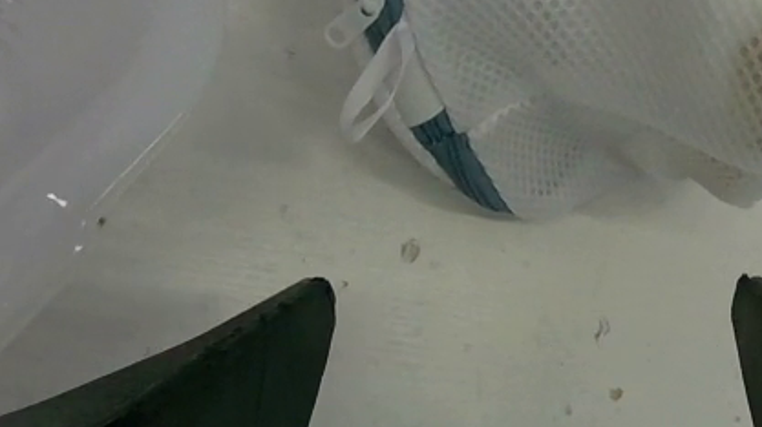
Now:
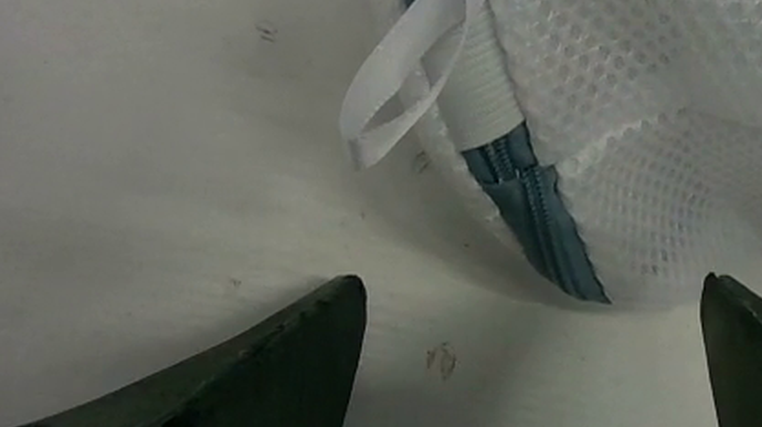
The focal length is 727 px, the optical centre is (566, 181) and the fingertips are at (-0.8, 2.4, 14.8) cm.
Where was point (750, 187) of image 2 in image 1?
[602, 138]
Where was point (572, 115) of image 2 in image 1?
[472, 104]
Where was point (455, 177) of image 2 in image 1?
[408, 142]
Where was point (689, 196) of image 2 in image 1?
[564, 145]
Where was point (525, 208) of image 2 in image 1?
[450, 158]
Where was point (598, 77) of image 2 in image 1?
[486, 82]
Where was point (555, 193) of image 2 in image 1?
[467, 148]
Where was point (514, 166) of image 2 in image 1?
[441, 134]
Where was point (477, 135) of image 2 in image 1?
[418, 118]
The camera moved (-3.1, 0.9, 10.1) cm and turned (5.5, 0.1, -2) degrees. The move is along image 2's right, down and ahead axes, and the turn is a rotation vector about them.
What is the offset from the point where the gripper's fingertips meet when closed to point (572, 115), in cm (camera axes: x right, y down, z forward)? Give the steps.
Match in image 1: (472, 104)
Lens distortion: small
With the camera's turn undone = (472, 104) rotated by (-5.5, -0.1, 2) degrees = (473, 171)
Shift in x = 473 - 572 = -99 px
Pixels from centre = 473 - 566 = -93 px
Depth = (focal length * move right - pixels from centre * move ahead) / shift = (727 * (-3.1) - (-93) * 10.1) / (-99) = (-2253.7 - (-939.3)) / (-99) = -1314.4 / (-99) = 13.3 cm
Right of the camera = (x - centre x) * depth / focal length = (572 - 566) * 13.3 / 727 = 0.1 cm
Down from the camera = (y - centre y) * depth / focal length = (115 - 181) * 13.3 / 727 = -1.2 cm
From the fingertips = (right, down, depth) - fingertips = (0.1, -1.2, 13.3) - (-0.8, 2.4, 14.8) = (0.9, -3.6, -1.5) cm
Between the fingers? no
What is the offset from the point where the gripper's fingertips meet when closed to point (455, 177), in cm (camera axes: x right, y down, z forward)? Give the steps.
Match in image 1: (408, 142)
Lens distortion: small
With the camera's turn undone = (408, 142) rotated by (-5.5, -0.1, 2) degrees = (407, 206)
Shift in x = 407 - 455 = -48 px
Pixels from centre = 407 - 566 = -159 px
Depth = (focal length * move right - pixels from centre * move ahead) / shift = (727 * (-3.1) - (-159) * 10.1) / (-48) = (-2253.7 - (-1605.9)) / (-48) = -647.8 / (-48) = 13.5 cm
Right of the camera = (x - centre x) * depth / focal length = (455 - 566) * 13.5 / 727 = -2.1 cm
Down from the camera = (y - centre y) * depth / focal length = (177 - 181) * 13.5 / 727 = -0.1 cm
From the fingertips = (right, down, depth) - fingertips = (-2.1, -0.1, 13.5) - (-0.8, 2.4, 14.8) = (-1.3, -2.5, -1.3) cm
Between the fingers? no
